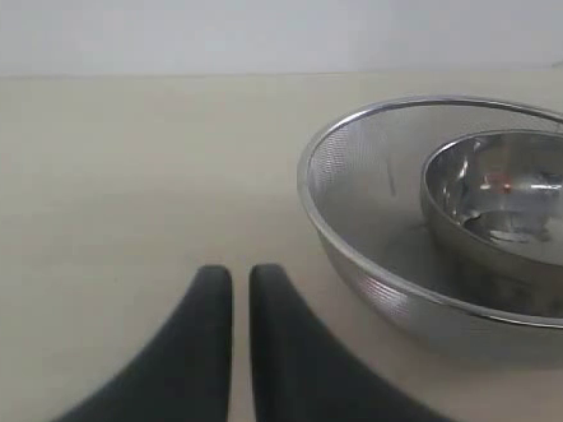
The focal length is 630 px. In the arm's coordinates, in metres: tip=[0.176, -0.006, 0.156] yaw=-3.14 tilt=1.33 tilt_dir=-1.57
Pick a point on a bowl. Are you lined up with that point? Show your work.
Bowl: pixel (541, 216)
Where the gripper would land, going straight down: below the picture
Gap right in the picture ≈ 0.179 m
Gap up in the picture ≈ 0.217 m
Picture right, in the arm's axes = (cos(yaw), sin(yaw)) = (cos(-3.14), sin(-3.14)) = (-1.000, -0.002)
Picture up, in the arm's axes = (-sin(yaw), cos(yaw)) = (0.002, -1.000)
Move = gap right × picture right + gap up × picture up = 0.179 × (-1.000, -0.002) + 0.217 × (0.002, -1.000) = (-0.179, -0.217) m
Target = tip + move = (0.176, -0.006) + (-0.179, -0.217) = (-0.003, -0.223) m
Length of the move = √((-0.179)² + (-0.217)²) = 0.281 m
Lined up (within 0.02 m)? 0.281 ≥ 0.02, so no
